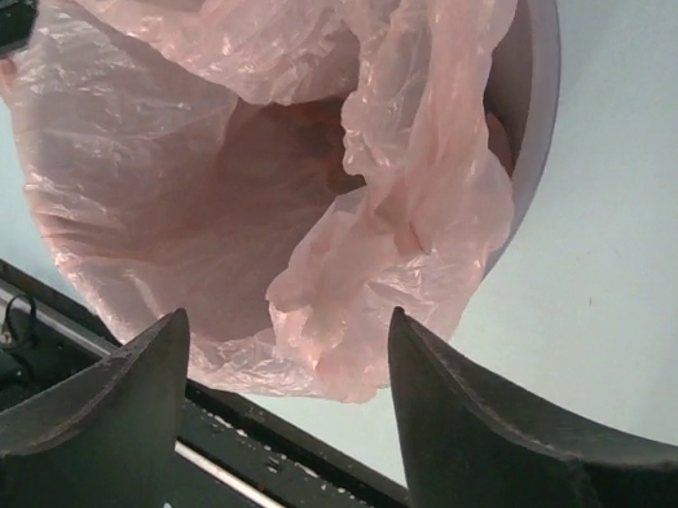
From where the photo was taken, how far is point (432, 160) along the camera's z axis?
0.668 feet

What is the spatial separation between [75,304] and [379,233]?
0.518 metres

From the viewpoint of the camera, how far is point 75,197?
0.275 meters

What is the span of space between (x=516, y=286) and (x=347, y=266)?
0.296 metres

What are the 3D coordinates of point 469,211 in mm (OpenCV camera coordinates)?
(44, -15, 196)

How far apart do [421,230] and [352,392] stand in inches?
2.42

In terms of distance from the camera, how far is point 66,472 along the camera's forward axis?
0.064m

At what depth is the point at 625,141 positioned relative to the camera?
42.9 cm

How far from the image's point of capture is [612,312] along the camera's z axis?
1.427 ft

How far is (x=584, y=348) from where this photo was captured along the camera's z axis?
442 millimetres

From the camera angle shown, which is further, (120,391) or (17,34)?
(17,34)

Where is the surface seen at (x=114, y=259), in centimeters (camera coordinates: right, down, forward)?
(-11.4, 0.3, 27.4)

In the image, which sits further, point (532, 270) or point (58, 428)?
point (532, 270)

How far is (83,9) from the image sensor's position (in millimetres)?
261

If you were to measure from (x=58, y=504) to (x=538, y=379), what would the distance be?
0.441 metres

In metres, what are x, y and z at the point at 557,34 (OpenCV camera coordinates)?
(0.166, -0.169, 0.443)

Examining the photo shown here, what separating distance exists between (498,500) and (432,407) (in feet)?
0.103

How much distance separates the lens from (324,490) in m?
0.514

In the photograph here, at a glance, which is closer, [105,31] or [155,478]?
[155,478]

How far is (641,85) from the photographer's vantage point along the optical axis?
0.425 m

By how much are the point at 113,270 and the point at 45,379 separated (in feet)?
1.222

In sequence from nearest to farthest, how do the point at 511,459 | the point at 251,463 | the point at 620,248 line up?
the point at 511,459 → the point at 620,248 → the point at 251,463

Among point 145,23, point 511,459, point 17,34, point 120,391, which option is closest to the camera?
point 511,459
